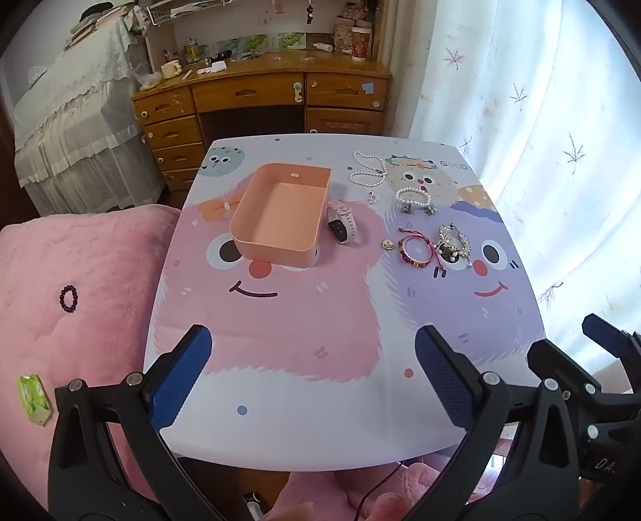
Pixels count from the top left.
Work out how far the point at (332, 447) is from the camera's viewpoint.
Roughly 226 millimetres.
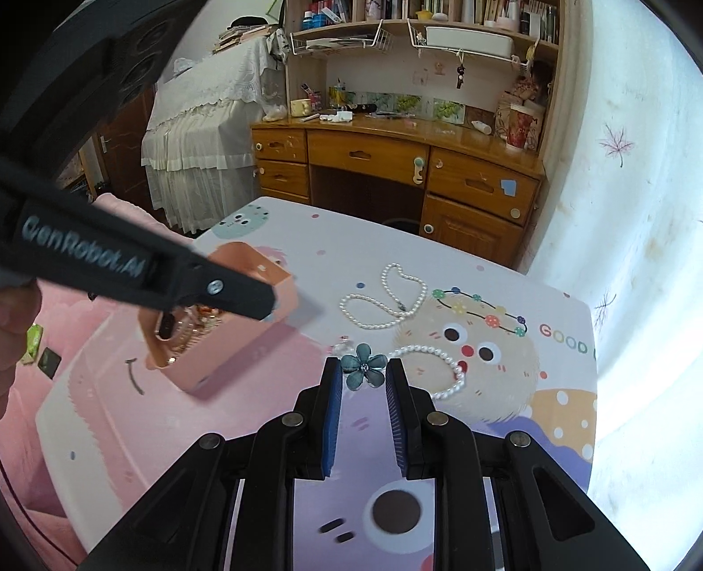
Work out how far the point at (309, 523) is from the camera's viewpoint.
Roughly 152 millimetres.
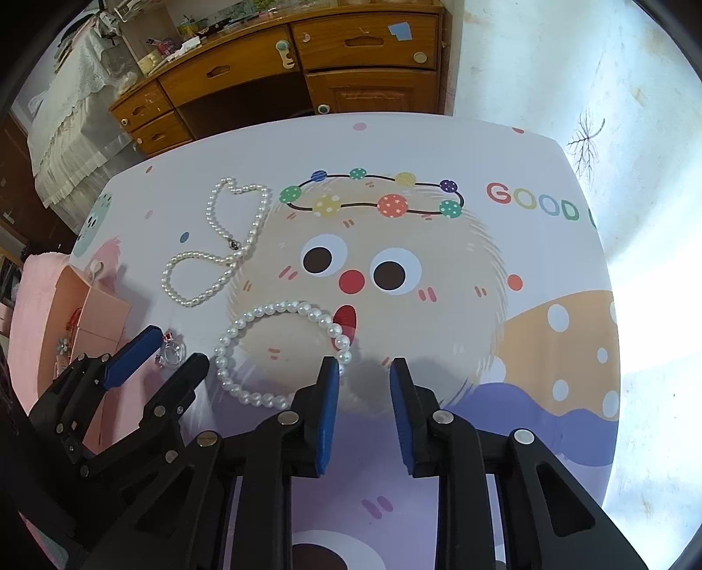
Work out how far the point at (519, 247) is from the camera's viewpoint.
Roughly 152 millimetres.
